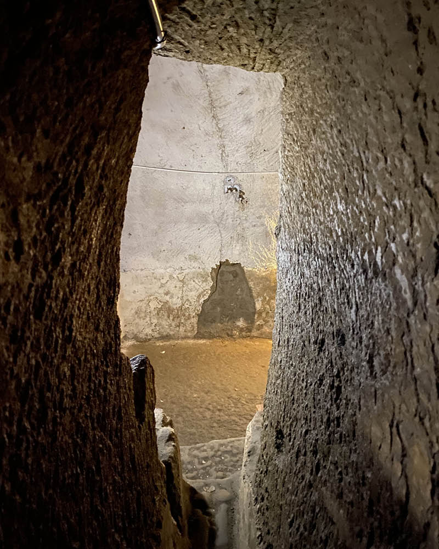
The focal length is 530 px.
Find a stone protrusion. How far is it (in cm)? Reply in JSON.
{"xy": [142, 385], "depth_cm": 210.9}
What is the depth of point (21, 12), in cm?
152.9
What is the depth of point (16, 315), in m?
1.579
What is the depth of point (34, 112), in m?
1.574
